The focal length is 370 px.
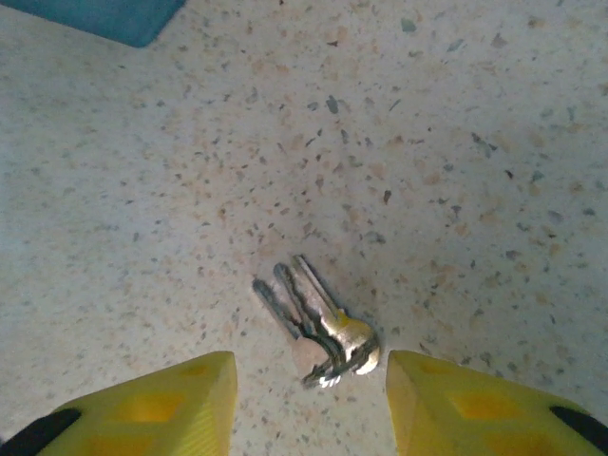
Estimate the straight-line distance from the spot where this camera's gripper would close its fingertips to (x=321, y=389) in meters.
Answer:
0.032

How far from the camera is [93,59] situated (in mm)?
146

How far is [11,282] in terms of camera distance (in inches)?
8.13

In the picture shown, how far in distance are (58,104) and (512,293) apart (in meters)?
0.187

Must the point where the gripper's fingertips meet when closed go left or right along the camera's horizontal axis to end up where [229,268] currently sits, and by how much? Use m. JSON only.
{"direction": "left", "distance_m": 0.028}

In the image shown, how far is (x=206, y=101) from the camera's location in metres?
0.123

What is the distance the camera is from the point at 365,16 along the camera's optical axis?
0.095 metres

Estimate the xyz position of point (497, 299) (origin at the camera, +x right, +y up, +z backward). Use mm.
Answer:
(47, -17, -91)

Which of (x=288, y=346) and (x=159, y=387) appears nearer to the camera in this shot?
(x=159, y=387)

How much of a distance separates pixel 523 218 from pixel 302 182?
5.9 centimetres

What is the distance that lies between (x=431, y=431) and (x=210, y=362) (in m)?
0.048

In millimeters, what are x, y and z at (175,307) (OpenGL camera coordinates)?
(-51, -30, -146)

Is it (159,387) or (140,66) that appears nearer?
(159,387)

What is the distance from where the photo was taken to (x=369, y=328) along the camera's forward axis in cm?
10.8

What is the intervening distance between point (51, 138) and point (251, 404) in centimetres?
14.6

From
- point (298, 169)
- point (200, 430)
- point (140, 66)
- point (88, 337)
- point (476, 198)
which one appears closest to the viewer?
point (200, 430)

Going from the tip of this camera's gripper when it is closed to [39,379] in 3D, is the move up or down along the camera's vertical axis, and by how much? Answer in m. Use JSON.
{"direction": "down", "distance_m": 0.050}

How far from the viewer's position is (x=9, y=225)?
198 mm

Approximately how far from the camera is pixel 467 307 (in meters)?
0.095

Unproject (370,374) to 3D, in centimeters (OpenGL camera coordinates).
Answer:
(1.9, -4.3, -11.1)

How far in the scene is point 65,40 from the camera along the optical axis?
0.499ft

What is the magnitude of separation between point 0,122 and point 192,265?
13.9 cm

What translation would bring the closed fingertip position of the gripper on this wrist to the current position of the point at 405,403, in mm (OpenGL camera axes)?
(19, -1, 16)

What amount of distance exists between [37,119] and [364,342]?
175 mm

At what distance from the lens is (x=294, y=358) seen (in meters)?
0.123

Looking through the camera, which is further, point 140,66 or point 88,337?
point 88,337

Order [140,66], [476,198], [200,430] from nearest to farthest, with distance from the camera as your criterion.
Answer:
[200,430] < [476,198] < [140,66]
